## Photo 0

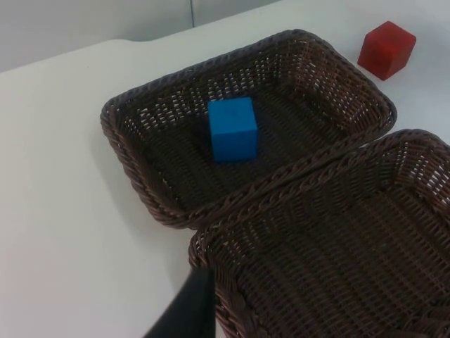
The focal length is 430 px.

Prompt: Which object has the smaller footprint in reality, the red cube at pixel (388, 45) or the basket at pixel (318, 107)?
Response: the red cube

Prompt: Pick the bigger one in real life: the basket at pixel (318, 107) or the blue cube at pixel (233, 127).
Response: the basket

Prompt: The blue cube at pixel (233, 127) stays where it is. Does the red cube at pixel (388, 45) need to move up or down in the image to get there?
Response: down

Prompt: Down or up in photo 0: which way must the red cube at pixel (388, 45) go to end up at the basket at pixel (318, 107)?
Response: down

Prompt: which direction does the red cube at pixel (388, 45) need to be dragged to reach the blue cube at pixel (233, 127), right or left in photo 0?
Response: left

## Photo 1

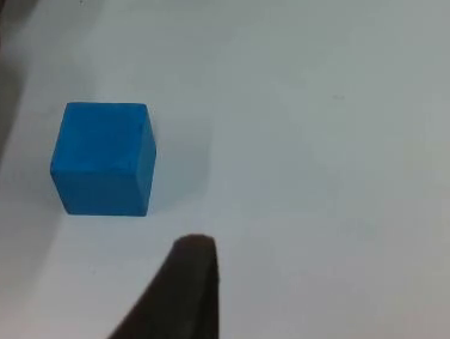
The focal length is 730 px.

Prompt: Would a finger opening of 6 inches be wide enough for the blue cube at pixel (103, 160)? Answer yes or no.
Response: yes

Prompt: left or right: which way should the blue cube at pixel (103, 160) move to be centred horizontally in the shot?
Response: right

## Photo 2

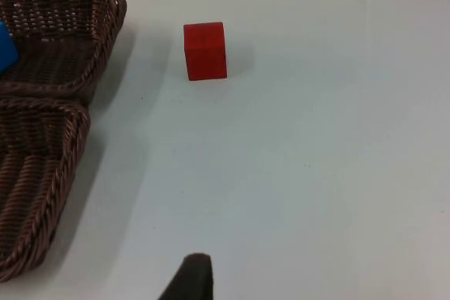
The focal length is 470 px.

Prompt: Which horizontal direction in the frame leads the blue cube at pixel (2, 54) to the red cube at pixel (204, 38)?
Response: right

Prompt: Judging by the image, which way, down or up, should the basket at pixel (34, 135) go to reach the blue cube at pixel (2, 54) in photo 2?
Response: up

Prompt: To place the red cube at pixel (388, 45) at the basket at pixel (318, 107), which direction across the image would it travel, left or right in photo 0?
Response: left

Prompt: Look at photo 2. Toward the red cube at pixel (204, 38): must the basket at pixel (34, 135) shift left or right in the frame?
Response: right

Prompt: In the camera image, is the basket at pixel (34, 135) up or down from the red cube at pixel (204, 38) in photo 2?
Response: down

